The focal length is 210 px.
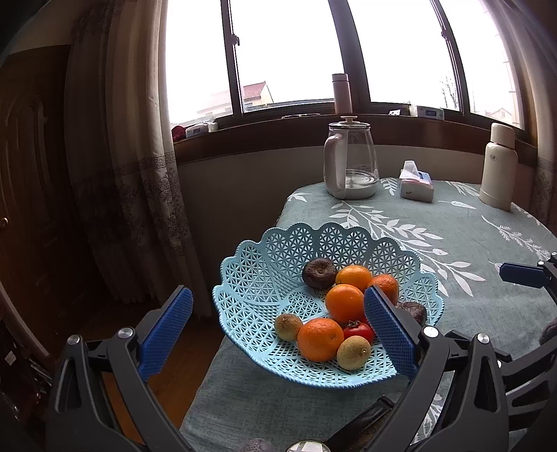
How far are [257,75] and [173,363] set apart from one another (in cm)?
142.8

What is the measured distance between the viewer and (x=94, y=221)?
93.9 cm

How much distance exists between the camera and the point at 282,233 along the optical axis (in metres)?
0.273

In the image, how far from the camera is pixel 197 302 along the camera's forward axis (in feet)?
3.334

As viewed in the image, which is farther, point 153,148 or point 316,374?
point 153,148

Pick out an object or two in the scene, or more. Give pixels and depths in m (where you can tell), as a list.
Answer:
- glass kettle (350, 163)
- curtain (132, 174): 0.805 m
- red tomato (359, 330): 0.159 m
- light blue lattice basket (265, 271): 0.249 m
- tissue pack (416, 184): 0.448 m
- white thermos (498, 167)

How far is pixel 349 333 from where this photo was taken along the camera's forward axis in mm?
160

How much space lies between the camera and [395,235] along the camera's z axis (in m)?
0.336

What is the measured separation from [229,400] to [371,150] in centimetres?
56.9

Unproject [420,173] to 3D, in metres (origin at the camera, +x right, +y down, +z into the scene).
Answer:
(0.408, -0.154, 0.494)

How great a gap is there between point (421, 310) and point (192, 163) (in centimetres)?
95.7

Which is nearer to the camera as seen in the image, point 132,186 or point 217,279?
point 132,186

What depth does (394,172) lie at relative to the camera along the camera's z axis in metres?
0.700

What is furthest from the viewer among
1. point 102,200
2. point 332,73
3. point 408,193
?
point 102,200

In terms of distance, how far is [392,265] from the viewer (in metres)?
0.231

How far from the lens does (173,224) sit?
2.801ft

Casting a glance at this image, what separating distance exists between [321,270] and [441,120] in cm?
80.1

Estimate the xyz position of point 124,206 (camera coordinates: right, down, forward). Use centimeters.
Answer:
(-72.5, -10.6, 83.8)
